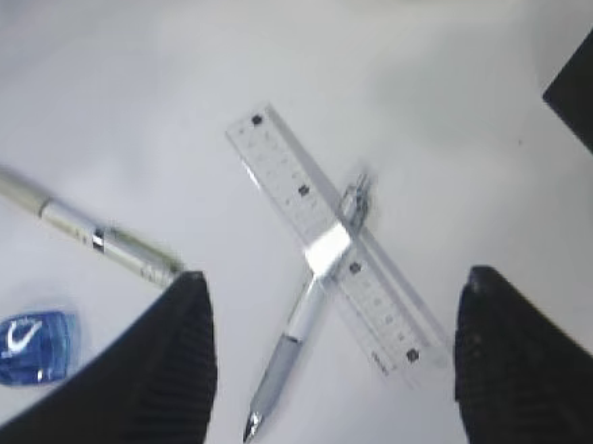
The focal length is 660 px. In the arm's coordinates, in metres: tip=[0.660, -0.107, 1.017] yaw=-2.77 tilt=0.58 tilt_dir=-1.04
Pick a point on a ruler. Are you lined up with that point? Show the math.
Ruler: pixel (335, 248)
Where the gripper would land: (368, 260)
Error right in the image ≈ -0.017 m
Error up in the image ≈ 0.007 m
Image right, in the arm's axes = (cos(yaw), sin(yaw)) = (cos(-2.77), sin(-2.77)) = (-0.932, -0.363)
Image up, in the arm's axes = (-sin(yaw), cos(yaw)) = (0.363, -0.932)
Move = error right · image right + error up · image up = -0.017 · (-0.932, -0.363) + 0.007 · (0.363, -0.932) = (0.018, 0.000) m
Target = tip + move = (0.660, -0.107) + (0.018, 0.000) = (0.678, -0.107) m
Distance to move = √(0.018² + 0.000²) = 0.018 m
Lined up (within 0.02 m)? 0.018 < 0.02, so yes
